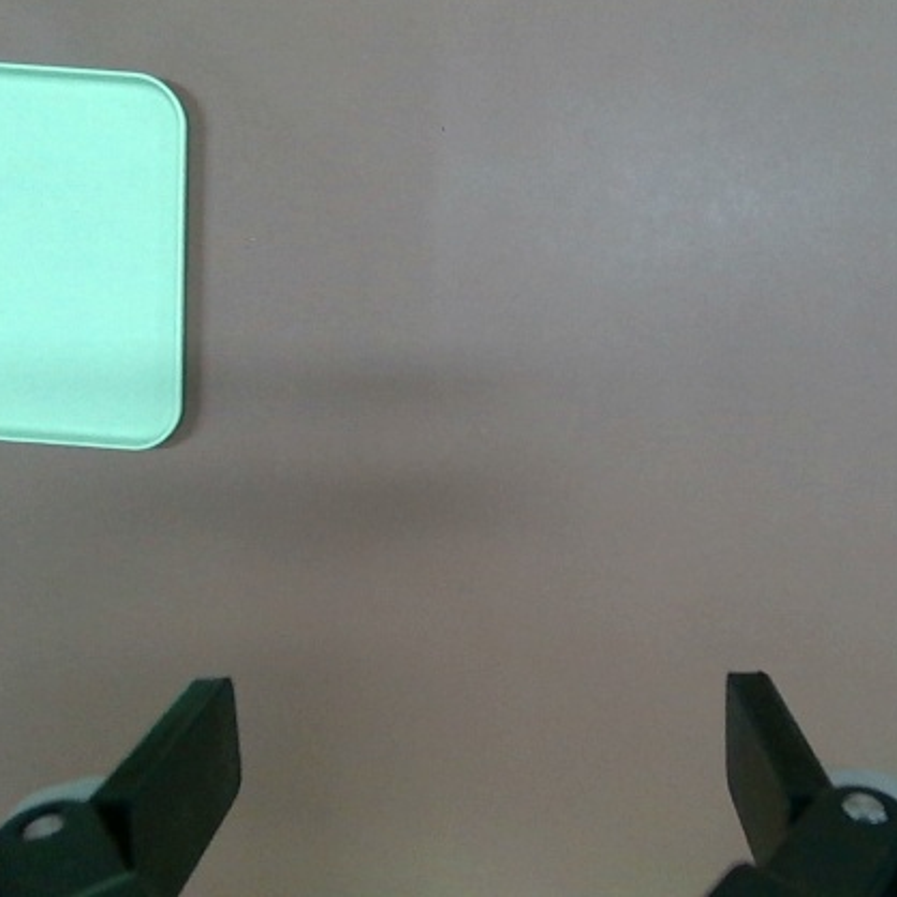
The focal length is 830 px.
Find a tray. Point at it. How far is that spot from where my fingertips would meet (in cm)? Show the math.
Where the fingertips would meet: pixel (482, 687), depth ≈ 16.4 cm
Tray: pixel (13, 194), depth ≈ 58.7 cm
Ahead = object depth - fingertip depth = 58.7 - 16.4 = 42.3 cm
Right of the fingertips ≈ -36.3 cm
Down from the fingertips ≈ -19.6 cm
Total distance = sqrt(ahead^2 + right^2 + down^2) = sqrt(42.3^2 + (-36.3)^2 + (-19.6)^2) = 59.1 cm
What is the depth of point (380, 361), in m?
0.605
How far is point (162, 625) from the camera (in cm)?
63.4
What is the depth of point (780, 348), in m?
0.601
